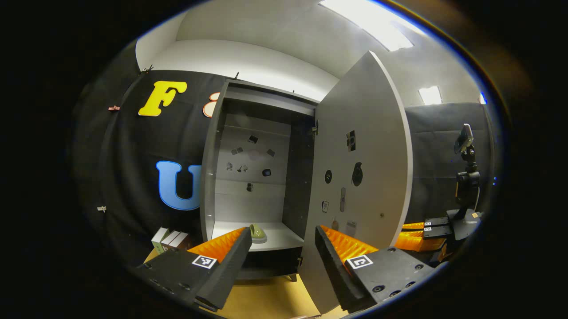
So how far away from us is the spot at 196,114 in this picture in inches? A rough figure will do. Number only.
29
So how far away from us is the spot at 287,55 in this picture in inches? A rough figure will do. Number only.
60
So how far away from us is the spot at 263,248 in this picture in inches? A rough figure will do. Number only.
16
So how far away from us is the spot at 384,188 in this picture in inches? A rough figure will do. Number only.
9
